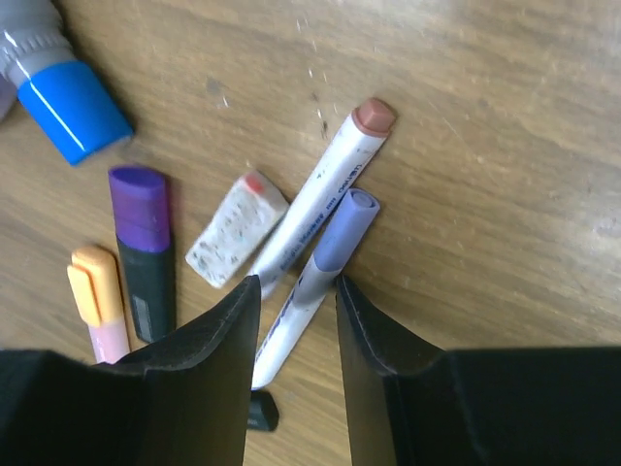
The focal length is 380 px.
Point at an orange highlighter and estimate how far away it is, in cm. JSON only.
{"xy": [93, 277], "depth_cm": 19.7}
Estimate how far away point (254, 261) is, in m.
0.16
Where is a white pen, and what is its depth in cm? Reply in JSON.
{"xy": [359, 208], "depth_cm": 12.3}
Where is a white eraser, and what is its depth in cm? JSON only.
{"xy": [253, 206], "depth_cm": 13.7}
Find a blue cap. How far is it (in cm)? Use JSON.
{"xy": [65, 97], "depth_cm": 13.5}
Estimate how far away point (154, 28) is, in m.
0.13
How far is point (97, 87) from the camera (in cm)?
14.3
